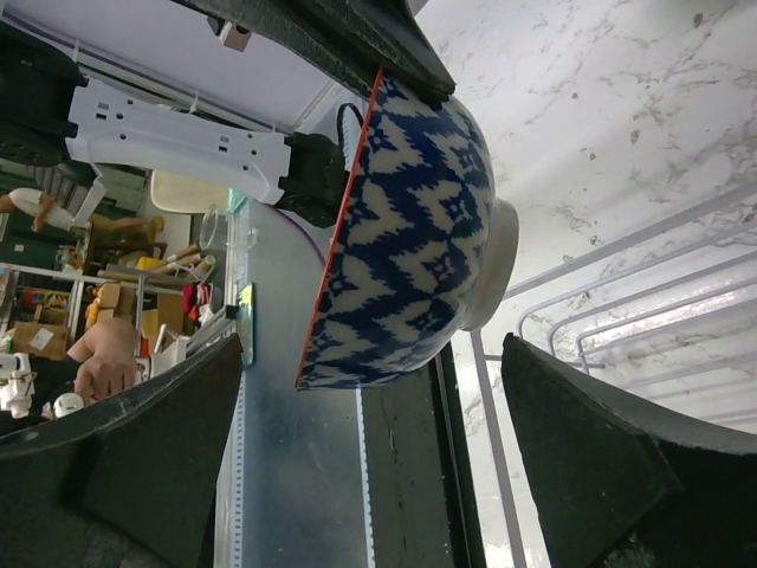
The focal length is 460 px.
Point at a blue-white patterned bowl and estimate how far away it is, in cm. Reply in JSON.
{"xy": [421, 255], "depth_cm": 11.1}
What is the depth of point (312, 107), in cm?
82.5
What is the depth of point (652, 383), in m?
0.31
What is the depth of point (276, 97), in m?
0.81
